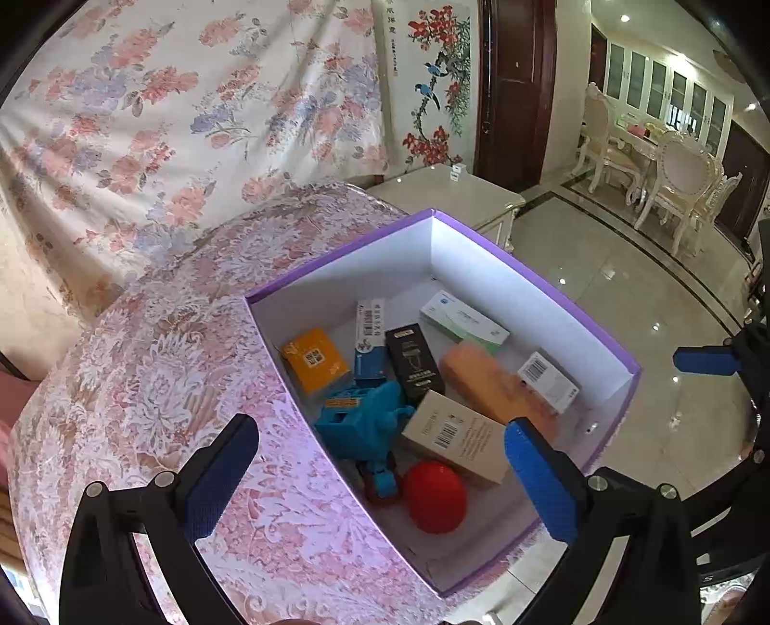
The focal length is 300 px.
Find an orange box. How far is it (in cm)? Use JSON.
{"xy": [311, 355], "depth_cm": 31.7}
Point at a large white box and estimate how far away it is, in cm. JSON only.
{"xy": [426, 252], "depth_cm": 37.6}
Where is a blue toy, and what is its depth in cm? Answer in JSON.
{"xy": [359, 424], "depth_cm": 22.1}
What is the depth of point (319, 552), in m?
0.221
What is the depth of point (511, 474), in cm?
24.7
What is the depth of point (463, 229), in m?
0.305
